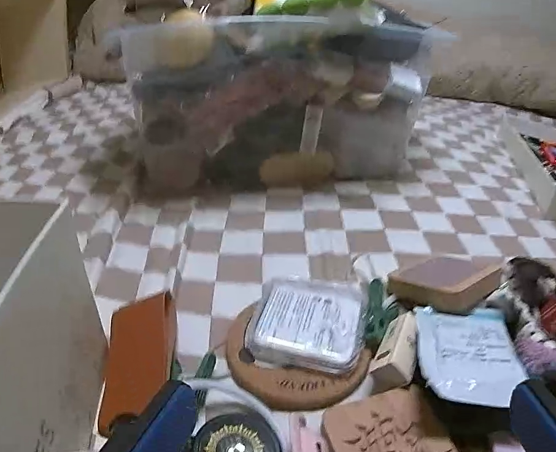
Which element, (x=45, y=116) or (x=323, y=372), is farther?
(x=45, y=116)

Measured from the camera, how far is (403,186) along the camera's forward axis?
1.469ft

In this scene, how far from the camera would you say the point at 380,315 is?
0.25 meters

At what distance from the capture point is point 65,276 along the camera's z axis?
17.4 cm

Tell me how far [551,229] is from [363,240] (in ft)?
0.83

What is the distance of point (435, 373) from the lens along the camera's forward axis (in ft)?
0.57

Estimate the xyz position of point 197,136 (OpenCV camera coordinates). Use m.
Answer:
(-0.089, -0.098, 0.399)

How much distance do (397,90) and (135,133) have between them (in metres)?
0.39

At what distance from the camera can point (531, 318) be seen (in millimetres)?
203

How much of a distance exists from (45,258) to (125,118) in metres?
0.53

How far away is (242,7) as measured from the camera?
328 mm

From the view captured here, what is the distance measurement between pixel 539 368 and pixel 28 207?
12.04 inches

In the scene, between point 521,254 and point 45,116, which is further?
point 45,116

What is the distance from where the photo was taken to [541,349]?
17.7 cm

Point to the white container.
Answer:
[16, 346]

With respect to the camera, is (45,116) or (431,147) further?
(45,116)

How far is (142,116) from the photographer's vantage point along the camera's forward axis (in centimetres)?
38.3

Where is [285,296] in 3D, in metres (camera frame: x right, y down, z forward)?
(0.005, 0.050, 0.266)
